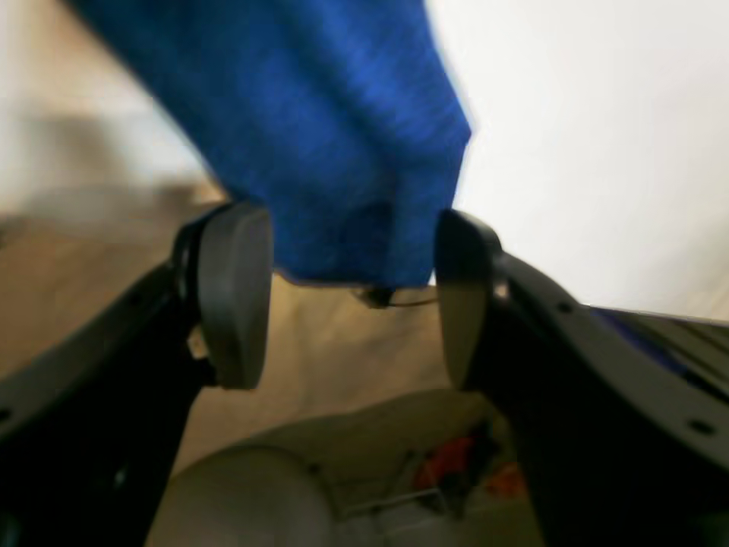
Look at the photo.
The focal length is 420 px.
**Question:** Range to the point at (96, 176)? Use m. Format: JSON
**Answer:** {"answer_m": 0.096}

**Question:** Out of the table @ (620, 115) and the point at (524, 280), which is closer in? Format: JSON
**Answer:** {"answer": "point at (524, 280)"}

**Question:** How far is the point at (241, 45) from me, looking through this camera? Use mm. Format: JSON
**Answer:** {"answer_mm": 95}

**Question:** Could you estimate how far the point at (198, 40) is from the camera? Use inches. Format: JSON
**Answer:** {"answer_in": 3.6}

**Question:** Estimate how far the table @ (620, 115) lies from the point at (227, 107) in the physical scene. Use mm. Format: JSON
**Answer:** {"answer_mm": 146}

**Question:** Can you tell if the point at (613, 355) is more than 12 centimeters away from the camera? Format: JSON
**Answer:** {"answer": false}

